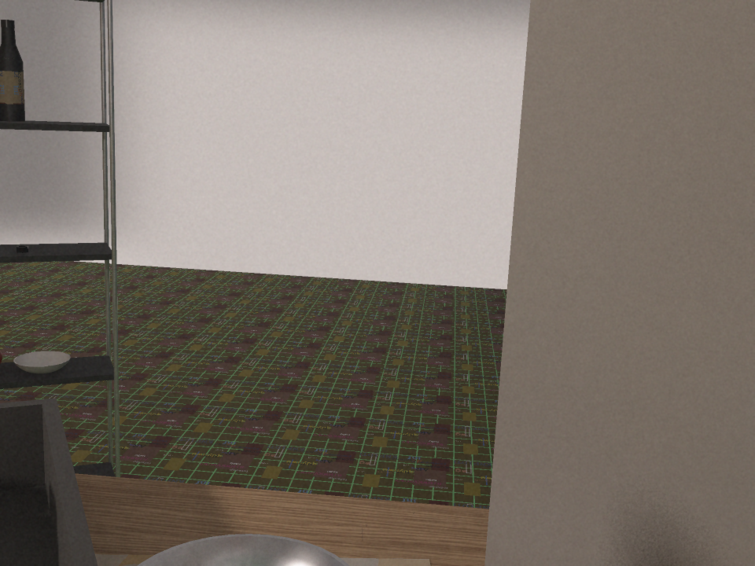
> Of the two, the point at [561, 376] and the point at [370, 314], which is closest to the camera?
The point at [561, 376]
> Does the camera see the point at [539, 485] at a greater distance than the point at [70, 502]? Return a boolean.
False
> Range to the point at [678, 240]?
Roughly 33.9 cm
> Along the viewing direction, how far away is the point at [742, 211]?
Roughly 30.9 cm
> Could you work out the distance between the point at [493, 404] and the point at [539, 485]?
Roughly 260.8 cm
